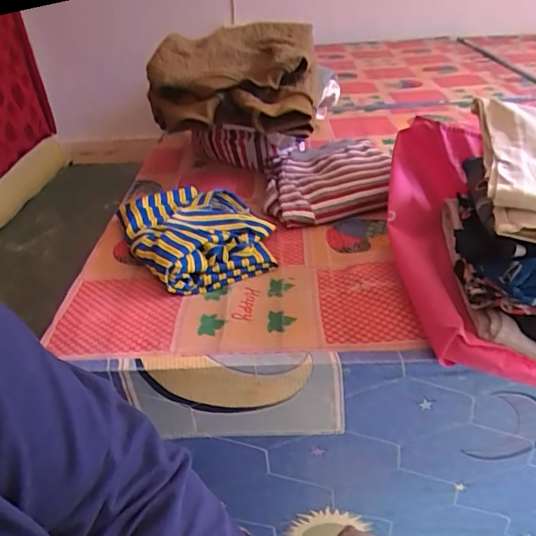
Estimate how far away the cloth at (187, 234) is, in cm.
76.0
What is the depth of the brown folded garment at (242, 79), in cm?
92.8
